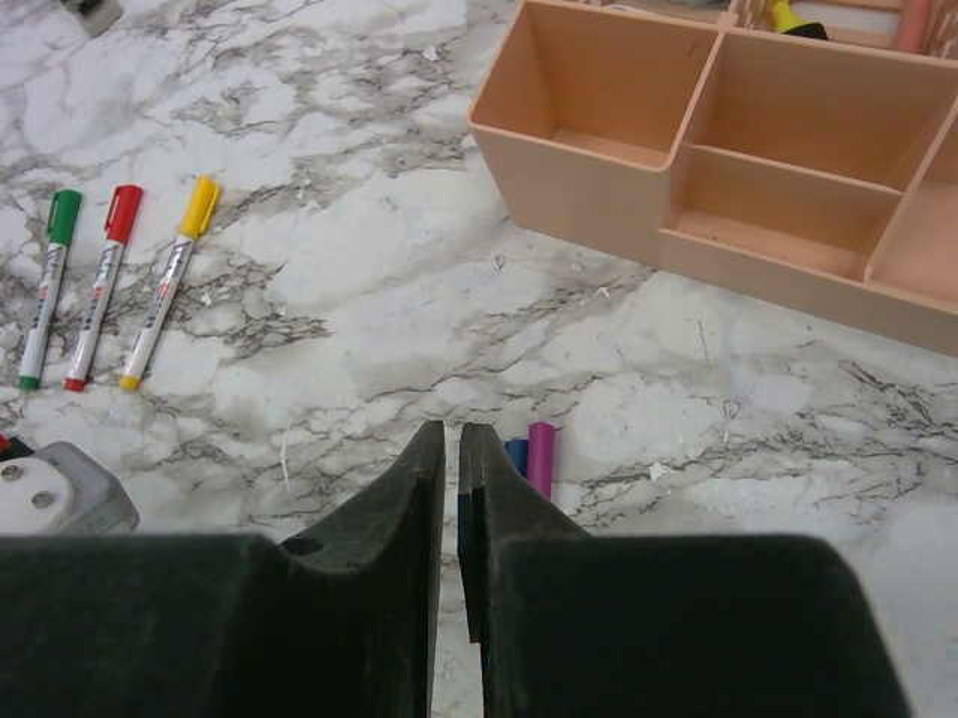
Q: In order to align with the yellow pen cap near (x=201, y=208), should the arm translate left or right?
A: left
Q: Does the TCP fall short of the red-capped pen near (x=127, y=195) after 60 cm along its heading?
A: No
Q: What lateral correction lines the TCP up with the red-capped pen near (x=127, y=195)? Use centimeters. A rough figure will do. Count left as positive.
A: 22
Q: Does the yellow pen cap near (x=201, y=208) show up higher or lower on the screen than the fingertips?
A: Higher
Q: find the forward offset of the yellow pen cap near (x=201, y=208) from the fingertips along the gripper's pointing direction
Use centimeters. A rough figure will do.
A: 23
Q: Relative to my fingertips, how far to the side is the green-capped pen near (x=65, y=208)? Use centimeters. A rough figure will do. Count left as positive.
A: 28
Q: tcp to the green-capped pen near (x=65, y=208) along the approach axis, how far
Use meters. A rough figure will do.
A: 0.26
